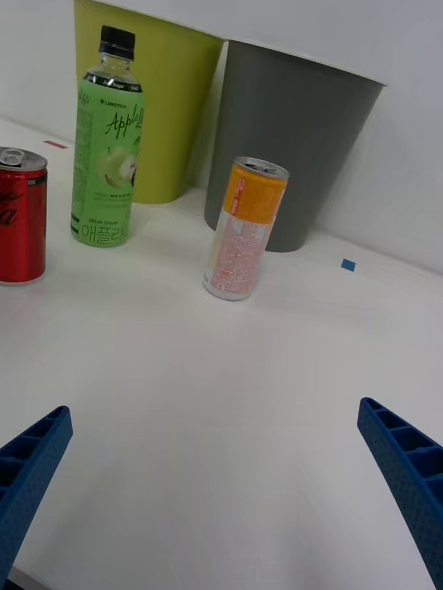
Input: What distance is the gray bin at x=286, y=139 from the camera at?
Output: 454 mm.
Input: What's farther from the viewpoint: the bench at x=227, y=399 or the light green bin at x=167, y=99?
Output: The light green bin.
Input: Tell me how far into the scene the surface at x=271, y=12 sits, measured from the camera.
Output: 555 mm.
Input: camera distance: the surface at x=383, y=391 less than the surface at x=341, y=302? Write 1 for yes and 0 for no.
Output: 1
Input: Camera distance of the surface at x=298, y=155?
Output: 465 mm.
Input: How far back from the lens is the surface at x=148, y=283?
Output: 397 mm.
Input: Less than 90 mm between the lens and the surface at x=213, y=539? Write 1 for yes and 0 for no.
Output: 0
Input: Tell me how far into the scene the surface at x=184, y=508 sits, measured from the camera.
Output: 212 mm.
